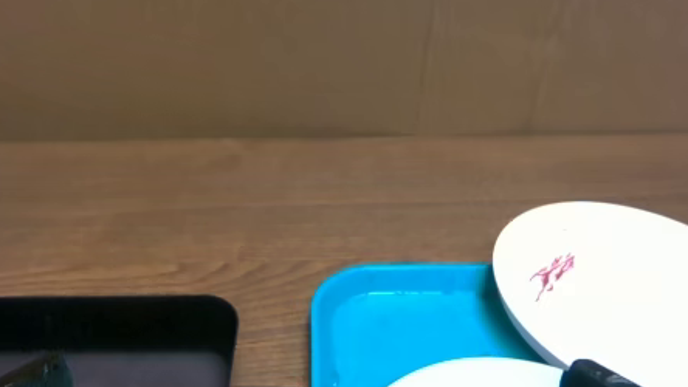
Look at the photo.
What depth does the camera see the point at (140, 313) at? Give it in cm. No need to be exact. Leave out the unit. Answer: 30
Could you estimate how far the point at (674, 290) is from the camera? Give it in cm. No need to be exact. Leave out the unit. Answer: 36
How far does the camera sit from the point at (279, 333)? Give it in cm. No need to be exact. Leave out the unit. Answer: 33
